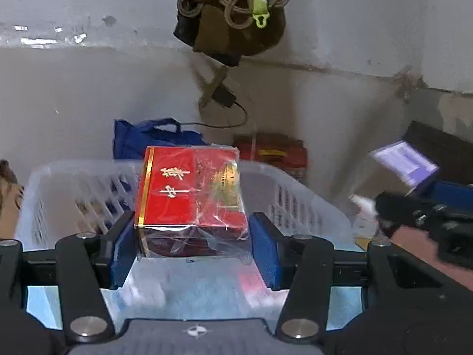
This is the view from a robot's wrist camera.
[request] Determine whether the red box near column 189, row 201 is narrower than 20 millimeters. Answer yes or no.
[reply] No
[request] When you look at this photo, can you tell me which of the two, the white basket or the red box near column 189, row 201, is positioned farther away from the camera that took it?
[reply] The white basket
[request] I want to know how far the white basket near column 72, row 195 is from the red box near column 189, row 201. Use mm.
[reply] Approx. 255 millimeters
